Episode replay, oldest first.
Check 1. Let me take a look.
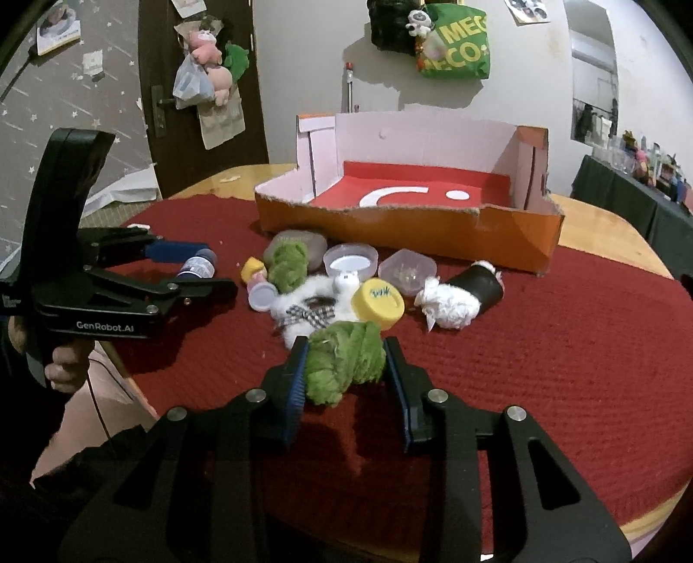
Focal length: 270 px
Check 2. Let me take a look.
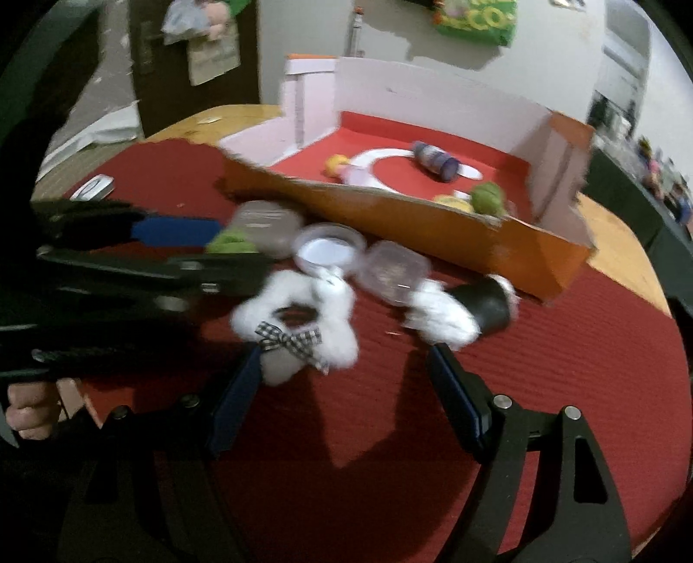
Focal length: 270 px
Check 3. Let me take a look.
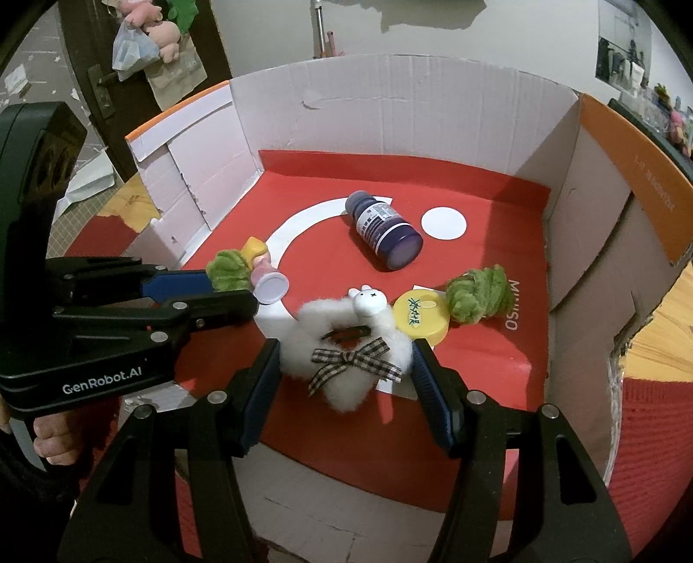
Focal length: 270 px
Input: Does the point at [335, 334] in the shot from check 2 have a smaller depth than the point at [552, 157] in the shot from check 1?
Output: yes
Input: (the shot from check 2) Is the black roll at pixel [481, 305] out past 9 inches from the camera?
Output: no
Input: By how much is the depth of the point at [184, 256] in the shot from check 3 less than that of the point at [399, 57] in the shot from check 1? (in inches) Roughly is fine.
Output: 30 inches
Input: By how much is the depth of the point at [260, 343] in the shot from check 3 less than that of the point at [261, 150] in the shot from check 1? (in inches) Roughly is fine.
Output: 55 inches
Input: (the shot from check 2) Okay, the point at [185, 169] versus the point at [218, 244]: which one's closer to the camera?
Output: the point at [218, 244]
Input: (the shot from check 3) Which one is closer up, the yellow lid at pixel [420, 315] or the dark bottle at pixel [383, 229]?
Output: the yellow lid
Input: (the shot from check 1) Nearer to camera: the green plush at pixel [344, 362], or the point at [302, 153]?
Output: the green plush at pixel [344, 362]
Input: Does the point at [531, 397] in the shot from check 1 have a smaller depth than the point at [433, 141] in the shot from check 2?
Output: yes
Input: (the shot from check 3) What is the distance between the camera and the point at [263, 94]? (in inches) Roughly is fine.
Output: 7 inches
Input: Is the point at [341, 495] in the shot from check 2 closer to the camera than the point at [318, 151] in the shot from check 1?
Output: yes
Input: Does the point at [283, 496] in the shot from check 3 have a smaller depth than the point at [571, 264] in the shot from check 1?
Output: yes
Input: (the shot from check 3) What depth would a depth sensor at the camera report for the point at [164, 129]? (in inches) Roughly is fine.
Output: 5 inches
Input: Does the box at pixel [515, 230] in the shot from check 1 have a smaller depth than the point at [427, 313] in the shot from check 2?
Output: no
